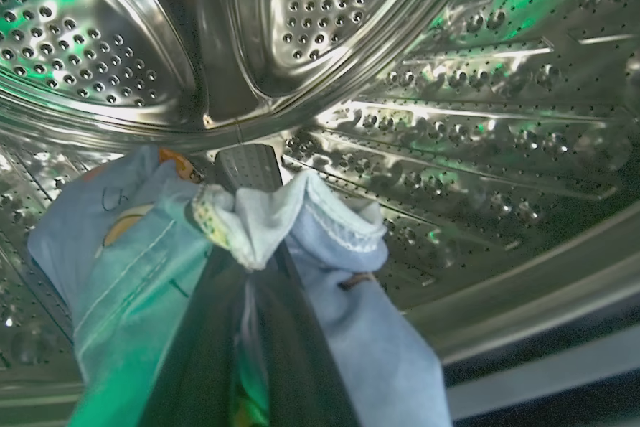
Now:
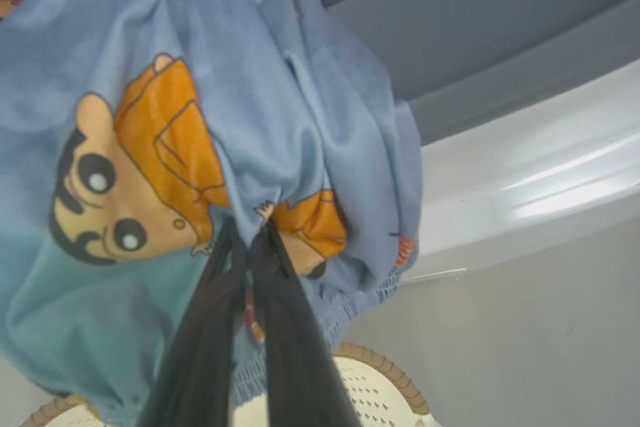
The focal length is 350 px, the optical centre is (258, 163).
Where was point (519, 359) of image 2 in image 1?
out of view
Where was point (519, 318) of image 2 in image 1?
out of view
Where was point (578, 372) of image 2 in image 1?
out of view
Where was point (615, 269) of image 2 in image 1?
out of view
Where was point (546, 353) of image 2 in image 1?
out of view
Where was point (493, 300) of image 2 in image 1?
out of view
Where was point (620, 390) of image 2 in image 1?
out of view
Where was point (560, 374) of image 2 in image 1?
out of view
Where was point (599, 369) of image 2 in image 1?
out of view
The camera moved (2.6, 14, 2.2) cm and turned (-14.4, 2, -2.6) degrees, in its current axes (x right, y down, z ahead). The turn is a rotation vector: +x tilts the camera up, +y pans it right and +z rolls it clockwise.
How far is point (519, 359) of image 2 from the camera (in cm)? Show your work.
Match in image 1: out of view, so can't triangulate
Depth by eye ≈ 34.1 cm
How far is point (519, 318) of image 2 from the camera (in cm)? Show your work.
Match in image 1: out of view, so can't triangulate
Depth by eye ≈ 35.9 cm
